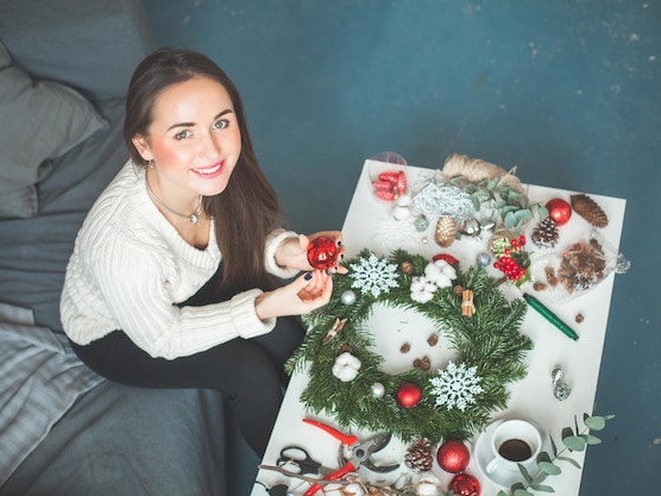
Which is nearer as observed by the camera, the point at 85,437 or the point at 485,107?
the point at 85,437

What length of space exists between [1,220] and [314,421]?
1.09m

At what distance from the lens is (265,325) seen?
1.40 m

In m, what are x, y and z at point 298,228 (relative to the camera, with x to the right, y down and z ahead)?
(-0.10, -0.06, 2.23)

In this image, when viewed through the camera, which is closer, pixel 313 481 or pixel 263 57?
pixel 313 481

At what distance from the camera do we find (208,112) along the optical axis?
4.06 feet

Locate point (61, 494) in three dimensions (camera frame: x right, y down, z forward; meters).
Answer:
(-0.54, 0.49, 1.43)

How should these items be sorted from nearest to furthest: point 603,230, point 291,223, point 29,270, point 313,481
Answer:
point 313,481, point 603,230, point 29,270, point 291,223

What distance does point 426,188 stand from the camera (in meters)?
1.54

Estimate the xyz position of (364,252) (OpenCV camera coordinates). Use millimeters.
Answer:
(69, 10, 1474)

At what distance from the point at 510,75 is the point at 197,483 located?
169cm

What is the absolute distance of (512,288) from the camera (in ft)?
4.71

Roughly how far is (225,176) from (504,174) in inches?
24.6

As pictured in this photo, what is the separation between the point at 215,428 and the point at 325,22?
1638mm

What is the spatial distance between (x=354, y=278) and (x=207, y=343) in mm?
314

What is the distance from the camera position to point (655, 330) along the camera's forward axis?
197 centimetres

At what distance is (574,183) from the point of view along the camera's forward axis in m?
2.23

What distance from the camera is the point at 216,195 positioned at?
1.46 m

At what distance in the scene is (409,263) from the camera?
1.45 m

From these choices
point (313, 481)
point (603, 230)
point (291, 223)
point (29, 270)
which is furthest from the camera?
point (291, 223)

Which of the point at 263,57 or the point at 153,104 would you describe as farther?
the point at 263,57

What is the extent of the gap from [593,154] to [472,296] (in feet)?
3.72

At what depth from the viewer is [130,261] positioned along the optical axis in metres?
1.30
